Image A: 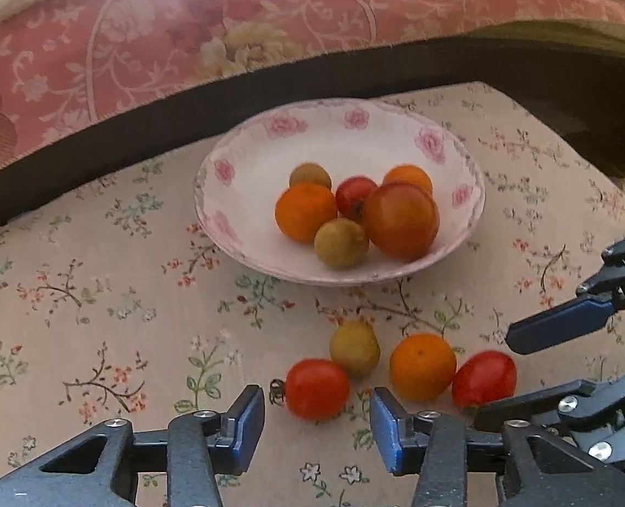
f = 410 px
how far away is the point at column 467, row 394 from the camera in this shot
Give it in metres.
about 0.165 meters
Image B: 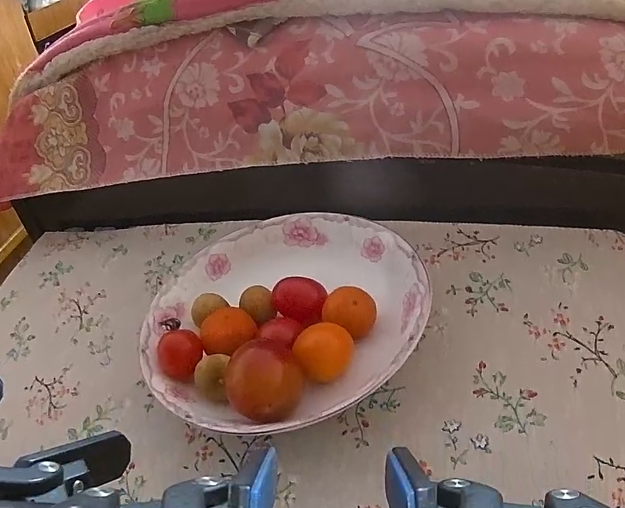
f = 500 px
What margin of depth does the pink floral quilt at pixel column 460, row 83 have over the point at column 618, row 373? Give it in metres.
about 0.088 meters
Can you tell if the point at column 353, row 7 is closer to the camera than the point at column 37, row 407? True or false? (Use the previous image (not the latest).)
false
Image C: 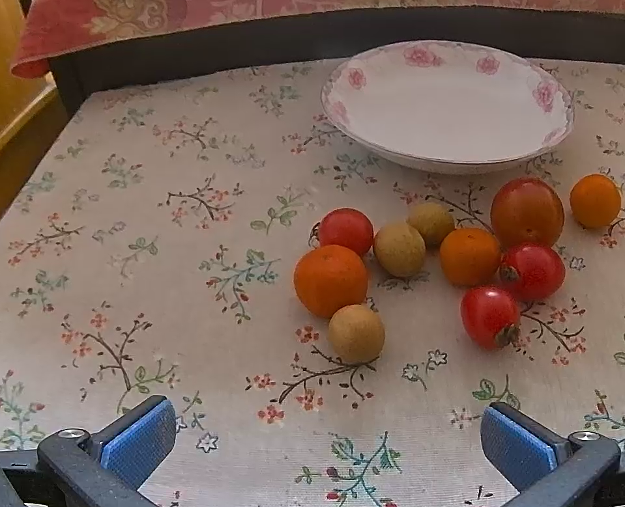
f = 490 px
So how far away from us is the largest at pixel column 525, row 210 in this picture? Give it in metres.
about 0.236 meters
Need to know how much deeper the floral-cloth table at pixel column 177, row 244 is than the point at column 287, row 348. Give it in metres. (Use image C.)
about 0.058 meters
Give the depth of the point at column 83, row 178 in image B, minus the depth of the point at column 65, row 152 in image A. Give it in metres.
0.169 meters
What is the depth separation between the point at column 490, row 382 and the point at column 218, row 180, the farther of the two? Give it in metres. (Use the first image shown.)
about 0.101 meters
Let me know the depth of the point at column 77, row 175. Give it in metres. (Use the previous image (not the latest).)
about 0.459 meters
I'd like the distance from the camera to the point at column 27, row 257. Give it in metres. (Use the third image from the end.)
about 0.260 meters
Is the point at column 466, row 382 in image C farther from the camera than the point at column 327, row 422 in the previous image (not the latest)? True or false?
false
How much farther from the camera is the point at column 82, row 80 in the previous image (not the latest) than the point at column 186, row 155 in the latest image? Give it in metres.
0.071 meters
